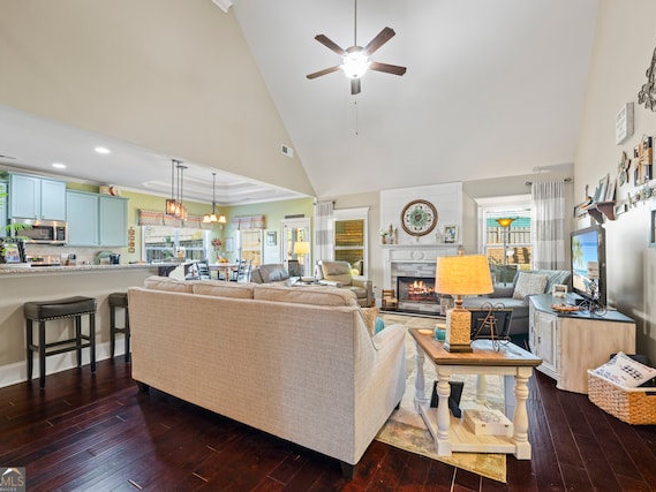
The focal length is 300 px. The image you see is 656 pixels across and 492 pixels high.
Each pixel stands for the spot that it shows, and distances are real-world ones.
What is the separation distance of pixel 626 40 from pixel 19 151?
7644 mm

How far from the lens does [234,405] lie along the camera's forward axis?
6.65ft

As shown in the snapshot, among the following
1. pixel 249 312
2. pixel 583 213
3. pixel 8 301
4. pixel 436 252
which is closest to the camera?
pixel 249 312

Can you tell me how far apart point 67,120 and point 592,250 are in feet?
17.4

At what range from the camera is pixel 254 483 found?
163cm

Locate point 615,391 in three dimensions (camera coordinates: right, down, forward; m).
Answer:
(2.18, 1.11, 2.35)

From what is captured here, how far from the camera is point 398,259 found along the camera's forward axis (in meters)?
6.45

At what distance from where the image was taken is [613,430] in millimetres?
2178

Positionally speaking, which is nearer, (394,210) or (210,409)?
(210,409)

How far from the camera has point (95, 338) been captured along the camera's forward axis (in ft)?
10.5

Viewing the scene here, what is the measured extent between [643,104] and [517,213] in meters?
3.10

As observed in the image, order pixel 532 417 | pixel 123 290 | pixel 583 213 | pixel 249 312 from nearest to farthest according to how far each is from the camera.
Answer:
pixel 249 312, pixel 532 417, pixel 123 290, pixel 583 213

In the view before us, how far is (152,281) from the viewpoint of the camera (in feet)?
8.58

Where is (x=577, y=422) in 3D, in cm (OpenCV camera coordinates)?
(184, 131, 228)

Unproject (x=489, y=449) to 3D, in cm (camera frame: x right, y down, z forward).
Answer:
(99, 126, 188)

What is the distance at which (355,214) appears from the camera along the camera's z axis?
7.02 meters

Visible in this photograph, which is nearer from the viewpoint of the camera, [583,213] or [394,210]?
[583,213]

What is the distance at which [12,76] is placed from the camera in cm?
257

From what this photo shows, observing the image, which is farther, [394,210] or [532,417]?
[394,210]

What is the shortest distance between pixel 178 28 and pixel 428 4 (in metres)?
3.13

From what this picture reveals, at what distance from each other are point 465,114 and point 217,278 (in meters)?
6.66

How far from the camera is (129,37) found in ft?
10.9

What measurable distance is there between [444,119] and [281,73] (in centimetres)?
283
